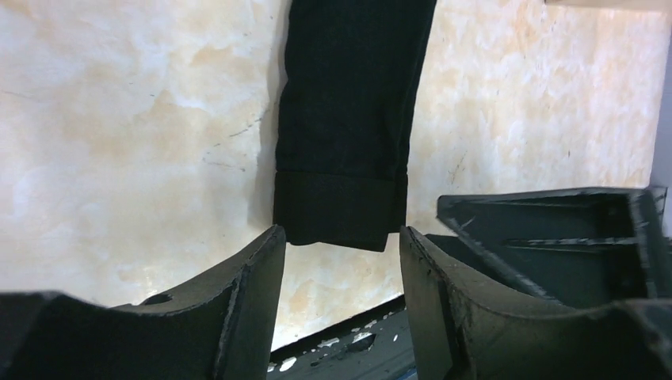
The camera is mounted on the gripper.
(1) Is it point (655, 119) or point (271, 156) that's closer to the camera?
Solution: Point (271, 156).
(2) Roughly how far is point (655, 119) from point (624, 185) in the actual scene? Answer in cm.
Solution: 12.8 centimetres.
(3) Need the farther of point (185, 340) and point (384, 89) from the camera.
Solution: Point (384, 89).
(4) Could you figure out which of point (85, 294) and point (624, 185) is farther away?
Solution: Point (624, 185).
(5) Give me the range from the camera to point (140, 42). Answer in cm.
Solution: 15.6 centimetres.
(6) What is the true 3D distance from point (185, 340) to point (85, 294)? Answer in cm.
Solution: 14.1 centimetres.
